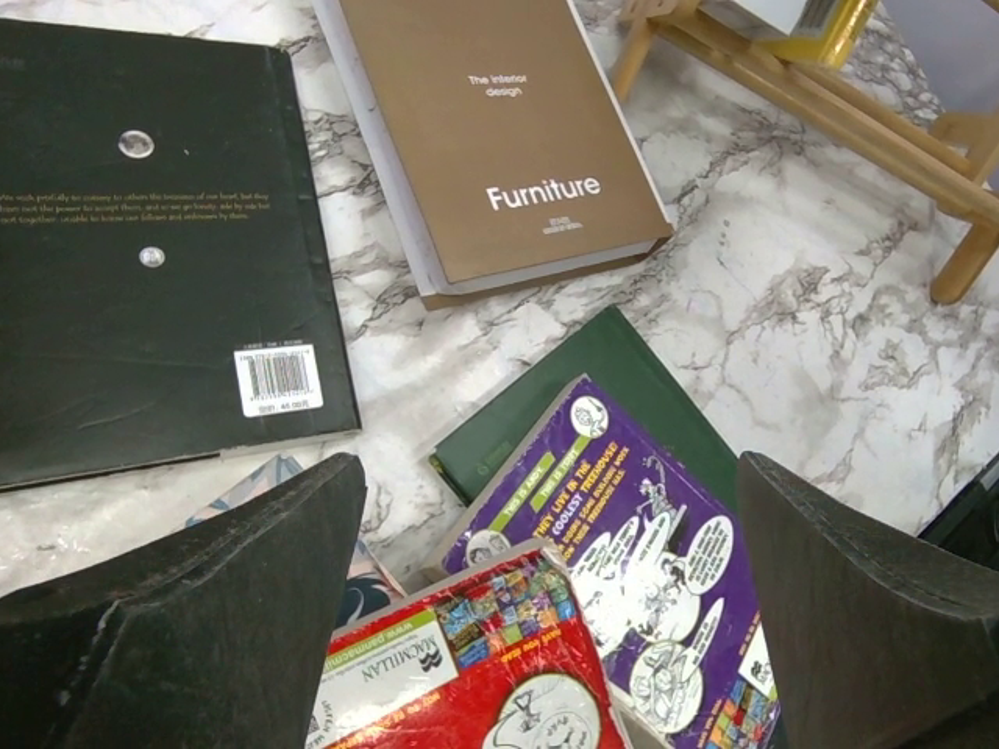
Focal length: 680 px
**Question:** If the camera turned away from the yellow book at (829, 42) by mistake, from which edge of the view would the yellow book at (829, 42) leave, right or left?
**Answer:** right

**Question:** In the camera's view, should the gripper head right or left to get from the purple cartoon-cover book at (595, 492) to the yellow book at (829, 42)?
**Answer:** right

**Question:** Viewing this photo the right way up, on which side of the red cartoon-cover book at (461, 671) does the black book at (144, 339) appear: left or right?
**Answer:** left

**Question:** In top-left-origin pixel coordinates, is the y of the purple cartoon-cover book at (595, 492) minus the y of the red cartoon-cover book at (461, 671) negative or positive?
**Answer:** negative

